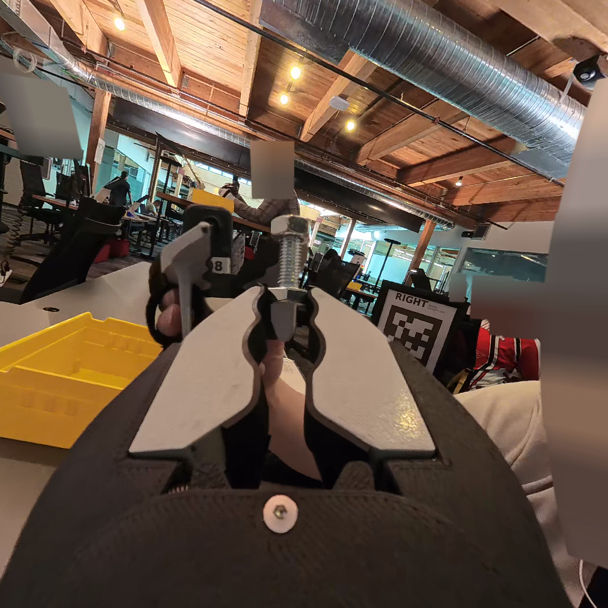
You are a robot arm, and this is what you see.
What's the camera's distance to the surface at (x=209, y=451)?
2.5 inches.
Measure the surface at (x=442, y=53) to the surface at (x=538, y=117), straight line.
40.5 inches.
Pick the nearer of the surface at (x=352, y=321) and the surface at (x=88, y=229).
The surface at (x=352, y=321).
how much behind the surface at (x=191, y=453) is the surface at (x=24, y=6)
130.0 inches.
